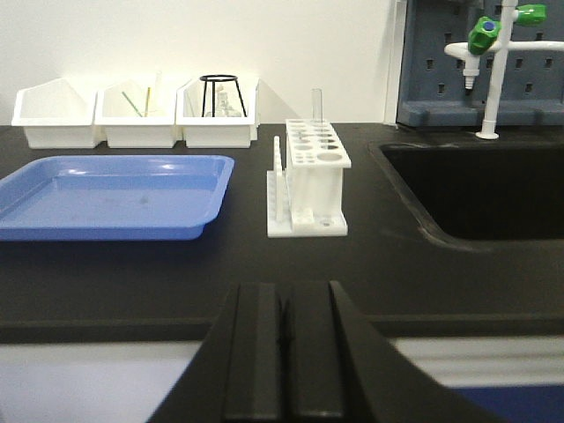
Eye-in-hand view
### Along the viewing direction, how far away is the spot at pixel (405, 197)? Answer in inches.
~25.5in

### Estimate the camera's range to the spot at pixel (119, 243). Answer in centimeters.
~52.4cm

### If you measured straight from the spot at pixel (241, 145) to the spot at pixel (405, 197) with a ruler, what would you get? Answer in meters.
~0.379m

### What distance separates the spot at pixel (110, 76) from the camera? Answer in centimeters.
~104.6cm

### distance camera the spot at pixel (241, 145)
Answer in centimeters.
~89.3cm

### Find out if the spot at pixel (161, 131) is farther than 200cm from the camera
no

